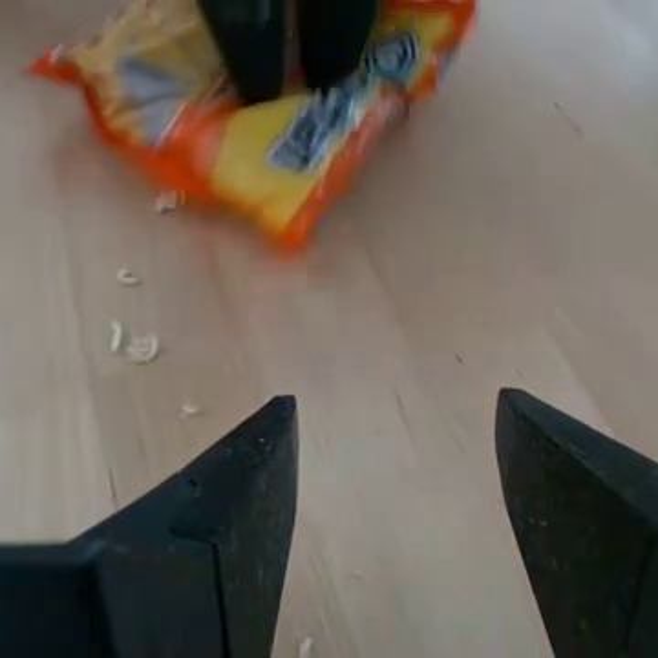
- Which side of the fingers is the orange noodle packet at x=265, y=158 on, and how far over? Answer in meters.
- The lateral offset of the orange noodle packet at x=265, y=158 from the gripper fingertips is 0.033m to the left.
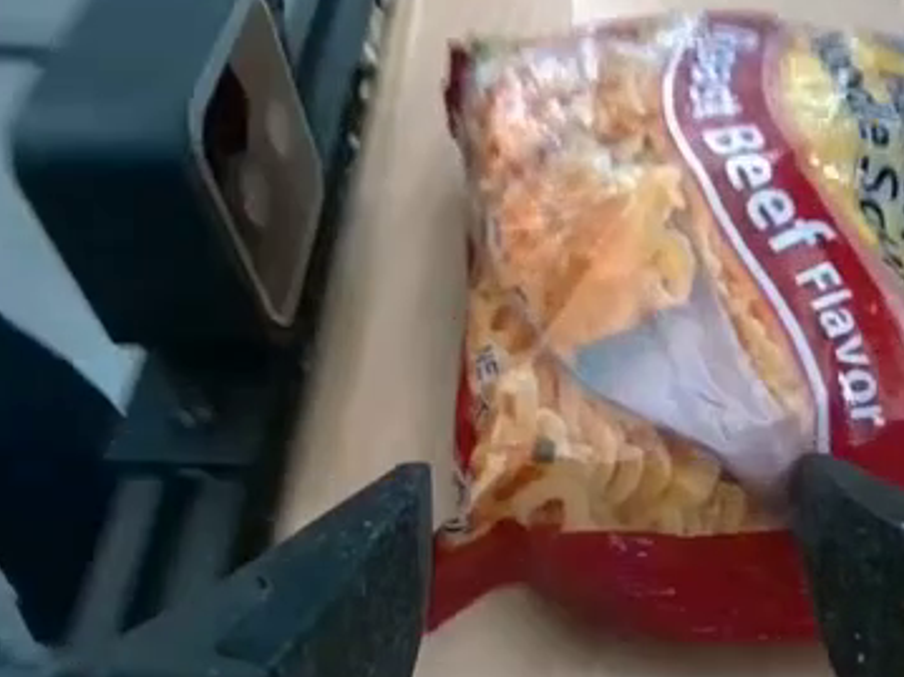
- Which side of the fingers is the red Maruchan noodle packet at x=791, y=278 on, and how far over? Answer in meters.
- The lateral offset of the red Maruchan noodle packet at x=791, y=278 from the gripper fingertips is 0.025m to the right.
